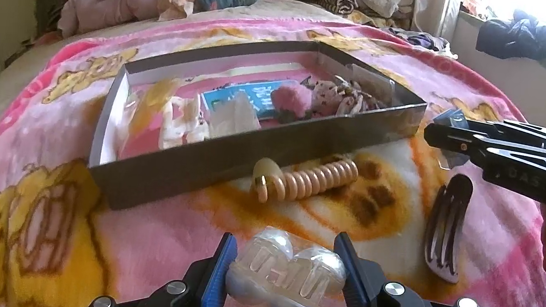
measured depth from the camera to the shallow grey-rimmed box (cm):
14.3
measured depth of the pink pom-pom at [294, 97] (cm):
22.1
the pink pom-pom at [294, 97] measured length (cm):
3.8
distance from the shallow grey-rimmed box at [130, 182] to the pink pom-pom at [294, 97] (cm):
15.3
